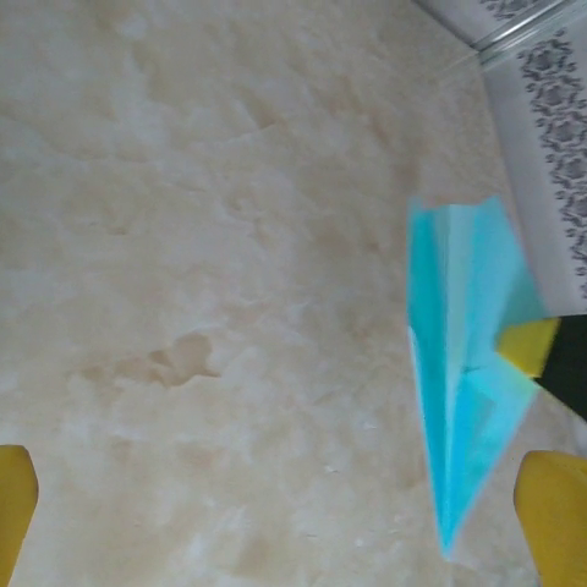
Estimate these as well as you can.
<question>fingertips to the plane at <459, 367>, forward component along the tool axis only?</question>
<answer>~145 mm</answer>
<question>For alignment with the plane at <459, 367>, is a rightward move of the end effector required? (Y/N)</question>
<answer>Y</answer>
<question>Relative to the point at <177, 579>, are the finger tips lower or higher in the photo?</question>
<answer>higher</answer>
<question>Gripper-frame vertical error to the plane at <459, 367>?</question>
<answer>down by 74 mm</answer>
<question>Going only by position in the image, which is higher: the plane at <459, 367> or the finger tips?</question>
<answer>the plane at <459, 367></answer>
